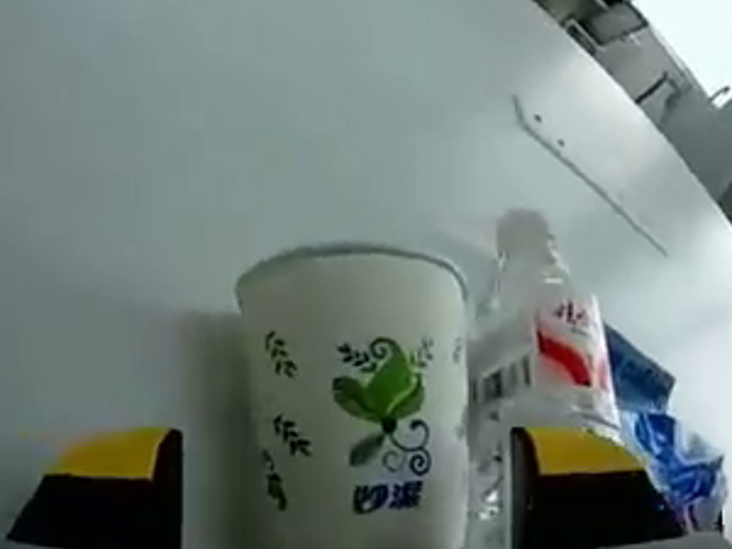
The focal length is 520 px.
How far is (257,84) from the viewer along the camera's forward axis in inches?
9.46

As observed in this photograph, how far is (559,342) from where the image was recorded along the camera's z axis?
7.78 inches

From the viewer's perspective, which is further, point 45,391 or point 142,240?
point 142,240

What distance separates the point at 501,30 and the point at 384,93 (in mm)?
369

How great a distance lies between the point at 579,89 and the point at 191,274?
690mm

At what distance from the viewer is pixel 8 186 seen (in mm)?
139

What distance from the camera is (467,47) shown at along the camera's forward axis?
456 mm

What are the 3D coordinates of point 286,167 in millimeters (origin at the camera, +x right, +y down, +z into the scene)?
(-35, -48, 224)

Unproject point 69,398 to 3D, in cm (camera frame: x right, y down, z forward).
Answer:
(-8.3, 3.8, 12.6)

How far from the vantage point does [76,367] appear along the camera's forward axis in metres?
0.132

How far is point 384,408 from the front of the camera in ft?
0.386

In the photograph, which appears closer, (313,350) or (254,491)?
(313,350)

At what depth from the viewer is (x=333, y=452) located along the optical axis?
11.6 centimetres

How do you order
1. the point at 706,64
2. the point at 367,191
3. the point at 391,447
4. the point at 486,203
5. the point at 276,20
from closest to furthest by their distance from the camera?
the point at 391,447 → the point at 367,191 → the point at 276,20 → the point at 486,203 → the point at 706,64

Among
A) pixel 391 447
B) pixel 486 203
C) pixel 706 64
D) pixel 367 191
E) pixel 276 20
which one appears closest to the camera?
pixel 391 447

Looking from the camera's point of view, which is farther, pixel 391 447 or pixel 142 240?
pixel 142 240

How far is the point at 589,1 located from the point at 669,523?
364.3cm

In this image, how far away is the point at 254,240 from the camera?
195mm

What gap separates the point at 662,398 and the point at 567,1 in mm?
3566

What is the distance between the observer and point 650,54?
301.0 centimetres

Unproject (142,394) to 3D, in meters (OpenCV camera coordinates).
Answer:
(-0.066, 0.037, 0.141)

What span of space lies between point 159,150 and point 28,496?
0.444 ft

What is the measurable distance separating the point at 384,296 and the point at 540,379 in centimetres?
10.0
